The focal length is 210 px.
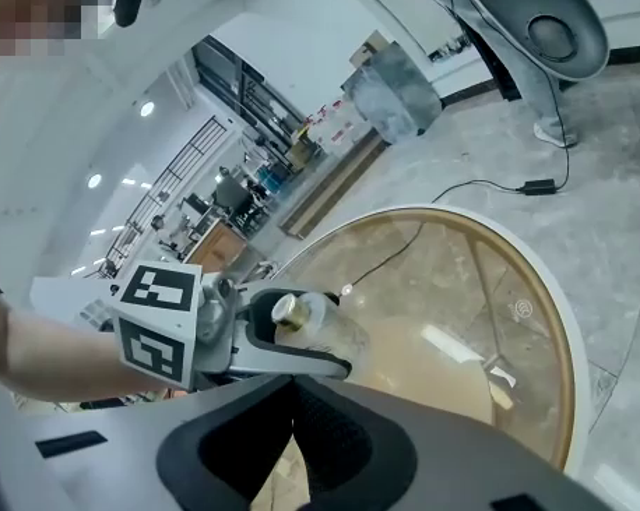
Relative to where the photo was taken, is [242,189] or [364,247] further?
[242,189]

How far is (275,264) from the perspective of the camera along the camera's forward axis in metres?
2.160

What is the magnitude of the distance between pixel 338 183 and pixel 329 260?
200.6 centimetres

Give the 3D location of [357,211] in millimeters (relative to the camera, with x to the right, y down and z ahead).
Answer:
(303, -358, 1710)

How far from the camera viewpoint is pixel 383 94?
1.704 meters

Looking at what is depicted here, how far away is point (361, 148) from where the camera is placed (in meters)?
2.567

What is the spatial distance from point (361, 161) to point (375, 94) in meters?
0.715

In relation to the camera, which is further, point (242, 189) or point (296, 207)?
point (242, 189)

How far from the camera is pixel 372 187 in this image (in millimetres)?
1815

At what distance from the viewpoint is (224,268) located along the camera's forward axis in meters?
2.300

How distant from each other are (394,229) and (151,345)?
1.188 feet

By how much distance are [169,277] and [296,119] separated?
5565mm

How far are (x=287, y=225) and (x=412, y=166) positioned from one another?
151.4 centimetres

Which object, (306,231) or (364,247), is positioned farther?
(306,231)

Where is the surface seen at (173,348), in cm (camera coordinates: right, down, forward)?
(-10.2, 6.6, 11.9)

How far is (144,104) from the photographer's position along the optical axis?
478.6 centimetres

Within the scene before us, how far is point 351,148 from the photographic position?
2.627 m

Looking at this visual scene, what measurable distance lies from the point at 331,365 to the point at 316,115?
3293mm

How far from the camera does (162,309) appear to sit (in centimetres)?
12.7

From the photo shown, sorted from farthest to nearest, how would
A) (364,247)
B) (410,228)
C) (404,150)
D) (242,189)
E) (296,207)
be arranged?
1. (242,189)
2. (296,207)
3. (404,150)
4. (364,247)
5. (410,228)

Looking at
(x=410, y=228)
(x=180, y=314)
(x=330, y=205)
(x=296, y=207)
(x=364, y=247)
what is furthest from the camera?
(x=296, y=207)

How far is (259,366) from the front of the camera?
5.62 inches

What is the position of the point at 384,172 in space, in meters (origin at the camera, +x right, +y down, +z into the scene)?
(0.591, -0.746, 1.837)
